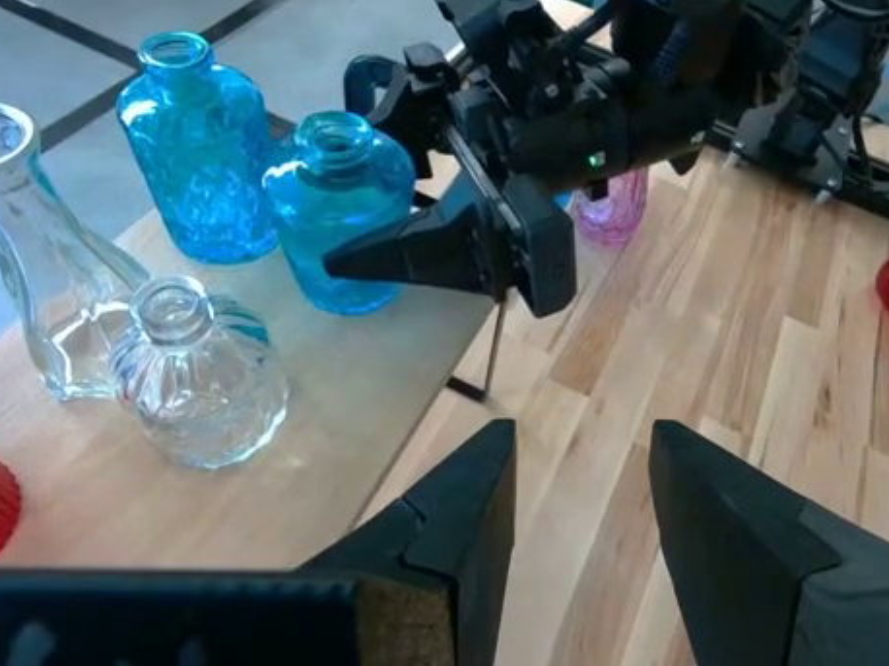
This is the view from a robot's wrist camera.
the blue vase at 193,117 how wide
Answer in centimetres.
I'd put it at 6.1 cm.
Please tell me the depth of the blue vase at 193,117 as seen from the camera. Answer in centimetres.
Roughly 28.1 cm from the viewpoint.
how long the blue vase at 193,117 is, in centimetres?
Approximately 10.9 cm.
